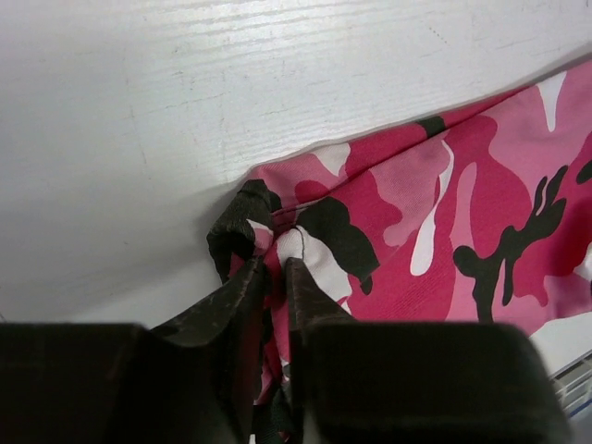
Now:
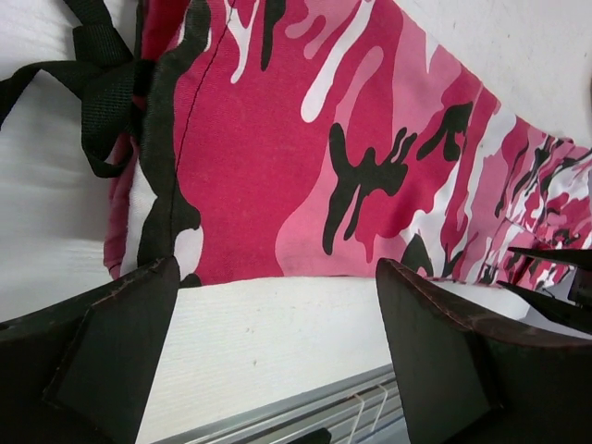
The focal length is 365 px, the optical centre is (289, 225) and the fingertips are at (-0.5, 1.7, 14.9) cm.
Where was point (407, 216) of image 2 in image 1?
[585, 236]
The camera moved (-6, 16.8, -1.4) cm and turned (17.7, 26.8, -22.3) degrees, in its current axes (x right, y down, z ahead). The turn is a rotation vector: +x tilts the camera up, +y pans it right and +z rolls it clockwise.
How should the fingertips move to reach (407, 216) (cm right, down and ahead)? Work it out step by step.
Same point in image 1: (585, 236)
Lens distortion: small
Corrected for the turn = (585, 236) rotated by (-17.7, -26.8, 22.3) degrees = (343, 408)
Disparity in y = 408 - 216 = 192 px
Pixels from centre = 408 - 225 = 183 px
Depth = (focal length * move down - pixels from centre * move ahead) / disparity = (365 * 16.8 - 183 * (-1.4)) / 192 = (6132 - (-256.2)) / 192 = 6388.2 / 192 = 33.3 cm
Right of the camera = (x - centre x) * depth / focal length = (407 - 289) * 33.3 / 365 = 10.8 cm
Down from the camera = (y - centre y) * depth / focal length = (216 - 225) * 33.3 / 365 = -0.8 cm
Offset = (right, down, depth) - fingertips = (10.8, -0.8, 33.3) - (-0.5, 1.7, 14.9) = (11.3, -2.5, 18.4) cm
Would the fingertips close on that exact spot? no
